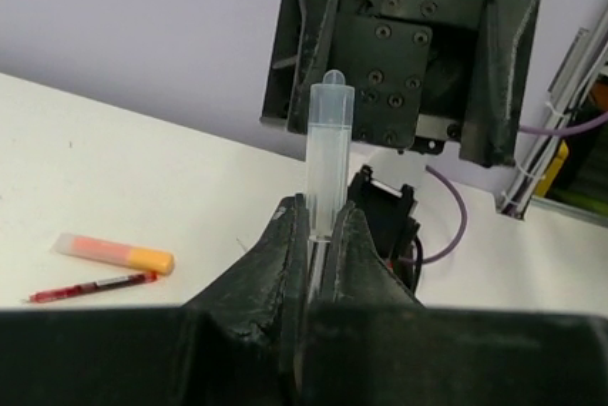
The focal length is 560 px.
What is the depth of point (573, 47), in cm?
78.5
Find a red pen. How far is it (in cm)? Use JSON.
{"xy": [64, 292], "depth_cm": 52.5}
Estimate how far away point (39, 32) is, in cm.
82.6
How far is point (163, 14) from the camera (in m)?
0.800
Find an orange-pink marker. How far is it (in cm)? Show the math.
Position in the image: (77, 245)
Endpoints: (56, 241), (172, 265)
Apparent size = sqrt((172 - 56)^2 + (265 - 241)^2) = 118 px
Physical size: about 12.3 cm
Depth = focal length * physical size / apparent size = 560 * 12.3 / 118 = 58.4 cm
